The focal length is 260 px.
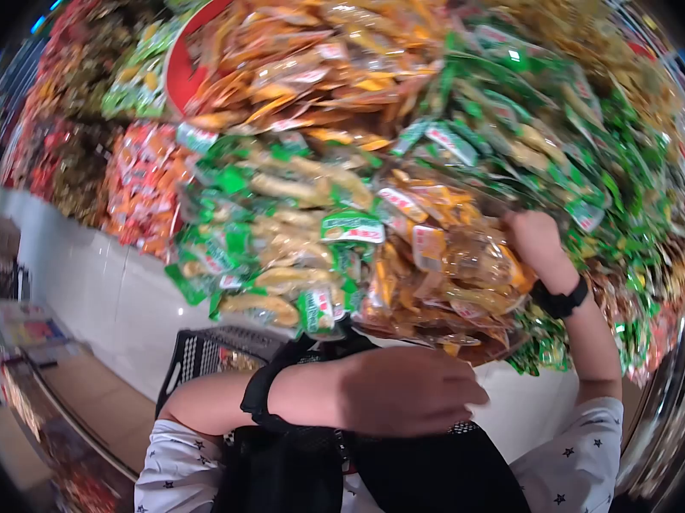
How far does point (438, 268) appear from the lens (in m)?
0.345

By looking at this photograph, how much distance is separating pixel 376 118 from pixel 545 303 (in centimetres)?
36.8

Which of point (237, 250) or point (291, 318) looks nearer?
point (237, 250)

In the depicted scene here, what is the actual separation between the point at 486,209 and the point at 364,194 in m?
0.230

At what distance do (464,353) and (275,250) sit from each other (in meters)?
0.336

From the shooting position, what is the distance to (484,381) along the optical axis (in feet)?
4.250

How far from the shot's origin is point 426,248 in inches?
13.88

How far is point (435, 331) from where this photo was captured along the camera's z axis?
410mm

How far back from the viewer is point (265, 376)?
7.31 inches

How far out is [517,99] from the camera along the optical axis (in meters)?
0.258

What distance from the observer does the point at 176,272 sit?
31.0 centimetres

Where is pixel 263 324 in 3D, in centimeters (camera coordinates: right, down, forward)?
(-10.8, 9.3, 34.0)

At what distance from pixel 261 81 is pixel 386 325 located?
371mm

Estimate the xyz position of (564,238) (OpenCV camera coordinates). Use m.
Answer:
(0.389, -0.033, 0.341)

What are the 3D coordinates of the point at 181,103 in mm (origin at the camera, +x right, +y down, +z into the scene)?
(-227, -214, 273)

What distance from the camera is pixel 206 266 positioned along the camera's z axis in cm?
33.4

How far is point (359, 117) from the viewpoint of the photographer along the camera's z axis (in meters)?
0.343

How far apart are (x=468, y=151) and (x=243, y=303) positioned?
0.359 m

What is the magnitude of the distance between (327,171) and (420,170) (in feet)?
0.468
